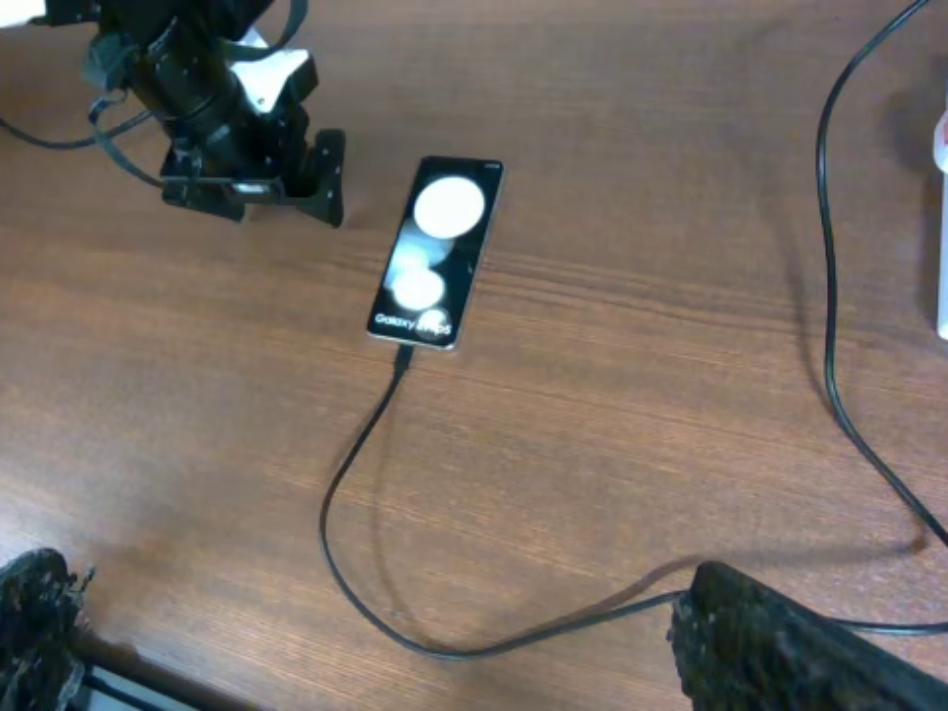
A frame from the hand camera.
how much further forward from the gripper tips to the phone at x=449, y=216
Something like 434 mm.

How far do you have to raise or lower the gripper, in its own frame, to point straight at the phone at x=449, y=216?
It's 40 mm down.

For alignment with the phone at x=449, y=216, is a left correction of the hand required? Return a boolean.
False

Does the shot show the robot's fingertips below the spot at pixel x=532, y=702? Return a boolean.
False.

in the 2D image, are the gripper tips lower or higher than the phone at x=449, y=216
The gripper tips are lower in the 2D image.

